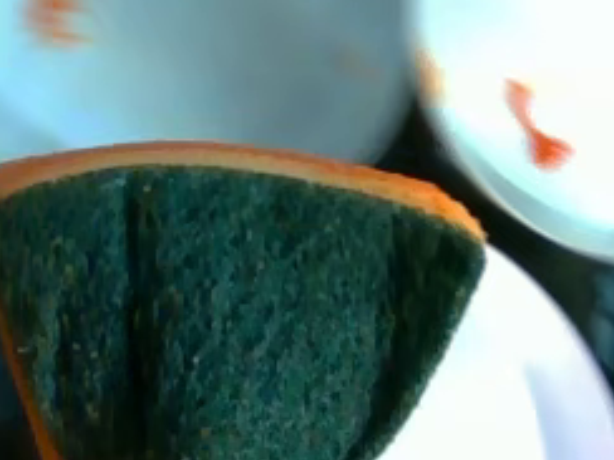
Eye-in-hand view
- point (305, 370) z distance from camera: 9.2 centimeters.
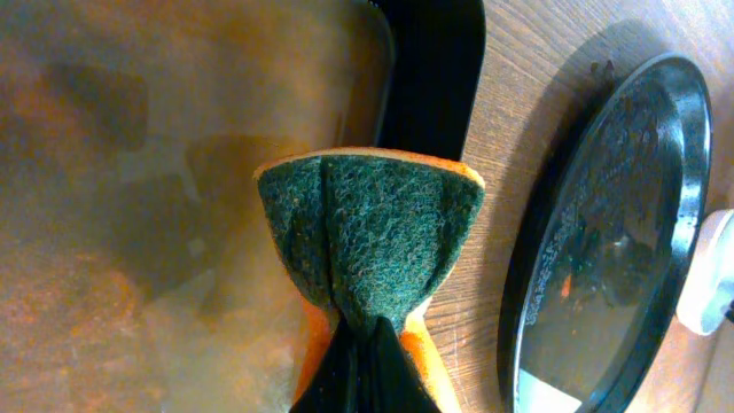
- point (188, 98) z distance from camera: 11.0 centimeters.
